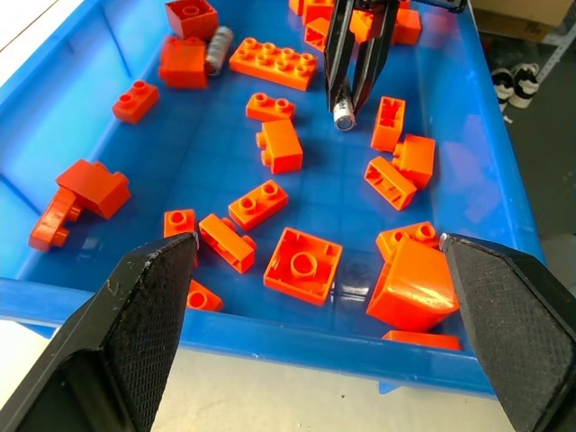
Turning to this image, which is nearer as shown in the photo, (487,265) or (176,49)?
(487,265)

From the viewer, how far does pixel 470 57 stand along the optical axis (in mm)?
203

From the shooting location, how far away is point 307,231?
194 mm

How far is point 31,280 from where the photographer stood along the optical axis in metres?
0.169

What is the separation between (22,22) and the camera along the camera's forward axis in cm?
28.9

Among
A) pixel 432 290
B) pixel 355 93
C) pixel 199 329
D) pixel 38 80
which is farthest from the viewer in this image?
pixel 355 93

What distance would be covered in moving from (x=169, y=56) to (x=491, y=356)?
0.853 feet

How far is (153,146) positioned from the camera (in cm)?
22.2

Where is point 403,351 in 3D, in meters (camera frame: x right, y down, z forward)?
(0.037, 0.042, 0.111)

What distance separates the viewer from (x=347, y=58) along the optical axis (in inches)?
9.03

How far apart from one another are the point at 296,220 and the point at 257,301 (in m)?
0.052

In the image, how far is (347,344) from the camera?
111 mm

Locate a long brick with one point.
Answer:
(274, 65)

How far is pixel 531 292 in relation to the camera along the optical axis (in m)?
0.065

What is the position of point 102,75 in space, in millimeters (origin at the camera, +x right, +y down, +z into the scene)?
(-111, -86, 212)

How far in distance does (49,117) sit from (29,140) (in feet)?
0.058

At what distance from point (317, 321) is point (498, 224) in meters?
0.089
